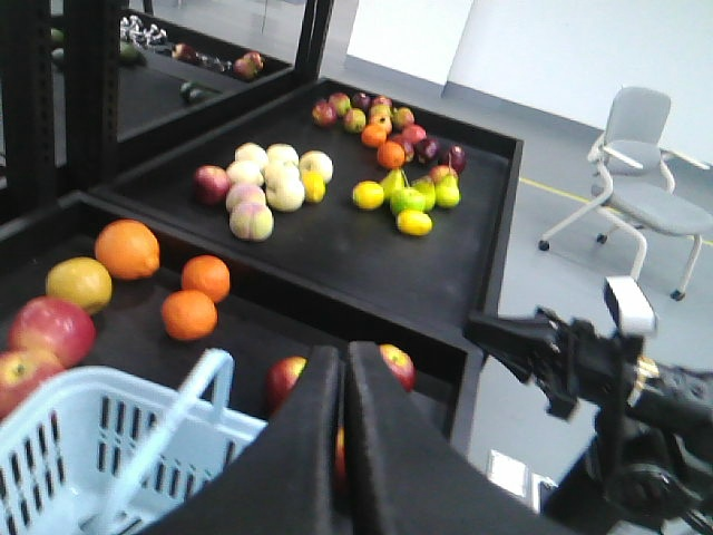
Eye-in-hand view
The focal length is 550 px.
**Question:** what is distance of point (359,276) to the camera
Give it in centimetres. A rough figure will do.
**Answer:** It's about 103 centimetres away.

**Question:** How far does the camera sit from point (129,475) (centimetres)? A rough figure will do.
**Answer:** The depth is 35 centimetres.

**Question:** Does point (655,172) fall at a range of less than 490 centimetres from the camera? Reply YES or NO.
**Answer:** YES

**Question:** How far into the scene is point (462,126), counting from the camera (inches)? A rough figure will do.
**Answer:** Approximately 68 inches.

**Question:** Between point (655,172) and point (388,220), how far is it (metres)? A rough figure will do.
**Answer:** ~1.92 metres

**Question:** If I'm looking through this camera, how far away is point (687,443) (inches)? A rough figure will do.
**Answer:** Close to 19 inches.

